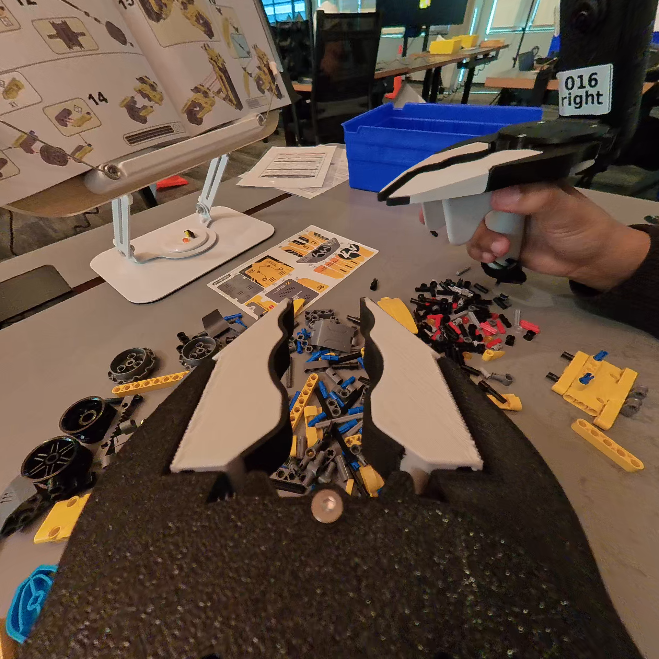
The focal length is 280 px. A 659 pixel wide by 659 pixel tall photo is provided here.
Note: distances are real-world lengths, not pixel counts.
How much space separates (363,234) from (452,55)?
4062 mm

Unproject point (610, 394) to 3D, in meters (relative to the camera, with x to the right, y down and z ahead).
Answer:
(0.219, 0.051, 0.215)

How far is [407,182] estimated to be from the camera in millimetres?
205

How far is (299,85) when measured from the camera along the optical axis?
183.2 centimetres

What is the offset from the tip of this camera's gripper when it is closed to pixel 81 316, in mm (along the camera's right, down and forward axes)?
(-283, -1, 163)

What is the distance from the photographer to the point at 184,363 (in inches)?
9.89

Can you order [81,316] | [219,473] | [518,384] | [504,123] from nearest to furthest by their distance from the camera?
[219,473]
[518,384]
[81,316]
[504,123]

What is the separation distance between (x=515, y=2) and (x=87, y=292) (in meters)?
7.753

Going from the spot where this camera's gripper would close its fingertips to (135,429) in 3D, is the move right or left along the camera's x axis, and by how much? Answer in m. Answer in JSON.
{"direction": "left", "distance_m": 0.148}

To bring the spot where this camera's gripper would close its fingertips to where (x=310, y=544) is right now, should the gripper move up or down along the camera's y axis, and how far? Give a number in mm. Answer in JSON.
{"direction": "down", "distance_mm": 51}

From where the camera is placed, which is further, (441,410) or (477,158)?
(477,158)

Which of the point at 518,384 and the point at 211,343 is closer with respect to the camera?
the point at 518,384

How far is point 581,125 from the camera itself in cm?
19.7

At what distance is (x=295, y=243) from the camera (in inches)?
15.91

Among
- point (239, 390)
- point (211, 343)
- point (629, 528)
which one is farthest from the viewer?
point (211, 343)

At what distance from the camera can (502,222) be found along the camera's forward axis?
0.781 feet

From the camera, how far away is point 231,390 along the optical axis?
81 mm

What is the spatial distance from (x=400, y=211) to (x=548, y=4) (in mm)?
7255

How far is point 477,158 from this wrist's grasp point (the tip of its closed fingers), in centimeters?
17.3

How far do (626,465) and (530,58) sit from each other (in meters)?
2.101

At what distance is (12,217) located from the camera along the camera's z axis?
2288 mm

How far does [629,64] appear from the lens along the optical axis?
0.173 meters

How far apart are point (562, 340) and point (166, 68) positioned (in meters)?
0.445

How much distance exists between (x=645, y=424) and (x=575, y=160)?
19.7cm

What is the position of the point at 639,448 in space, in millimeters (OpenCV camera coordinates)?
(219, 84, 195)

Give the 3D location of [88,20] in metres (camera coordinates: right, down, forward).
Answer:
(-0.182, -0.233, 0.209)
